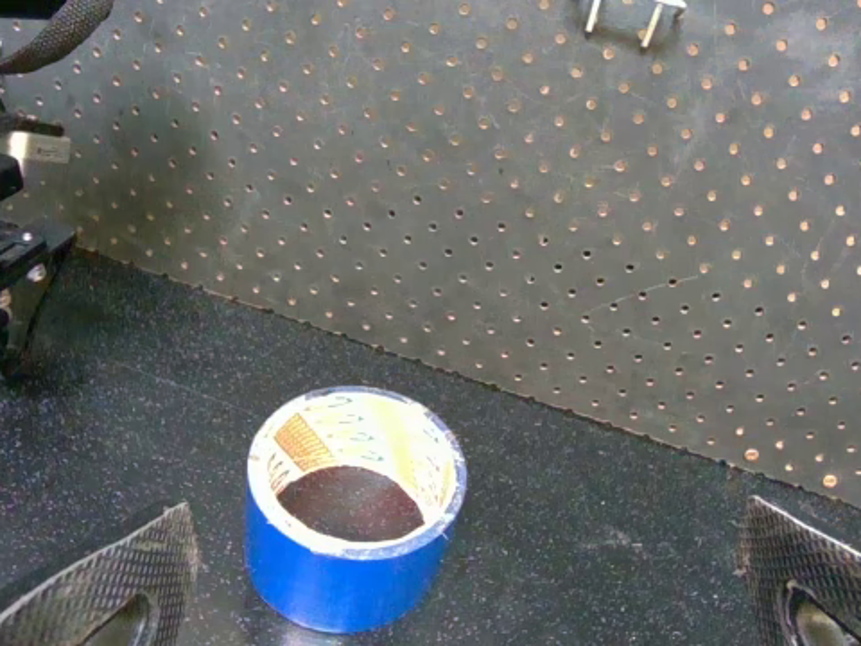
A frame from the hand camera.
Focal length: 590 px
Q: Along the tool's pointing axis, how far past the tip is the pegboard at (616, 270)?
[A] 240 mm [B] 504 mm [C] 348 mm
A: [A] 240 mm
Q: Relative to where the hand is now, is the pegboard at (616, 270) left or right?
[A] right [B] left
A: [A] right
